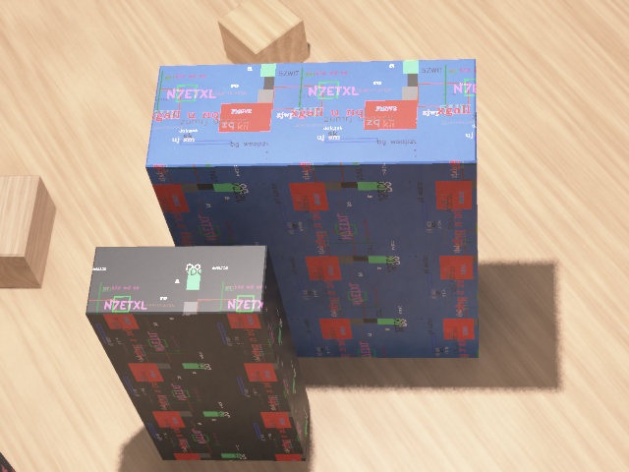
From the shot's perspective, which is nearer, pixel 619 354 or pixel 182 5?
pixel 619 354

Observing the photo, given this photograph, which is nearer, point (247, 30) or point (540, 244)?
point (540, 244)

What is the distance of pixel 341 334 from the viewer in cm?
78.4

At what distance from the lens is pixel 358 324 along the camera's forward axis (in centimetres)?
77.2

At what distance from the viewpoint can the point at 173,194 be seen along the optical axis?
66.5cm

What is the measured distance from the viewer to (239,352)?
66.2cm

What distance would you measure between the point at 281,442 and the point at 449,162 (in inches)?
8.25

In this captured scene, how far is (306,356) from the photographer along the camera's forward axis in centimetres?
81.1

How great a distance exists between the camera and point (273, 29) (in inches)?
35.16

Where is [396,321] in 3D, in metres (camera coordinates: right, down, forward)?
(0.046, 0.047, 0.766)

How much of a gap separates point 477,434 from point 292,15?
11.93 inches

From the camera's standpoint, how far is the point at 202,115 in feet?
2.16

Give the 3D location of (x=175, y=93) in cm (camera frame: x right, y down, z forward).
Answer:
(-6.7, -6.9, 66.6)

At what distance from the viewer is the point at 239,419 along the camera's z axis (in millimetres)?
732

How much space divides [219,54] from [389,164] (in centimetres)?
33.5

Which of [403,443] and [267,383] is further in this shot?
[403,443]

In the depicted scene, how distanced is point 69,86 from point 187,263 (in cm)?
33.5
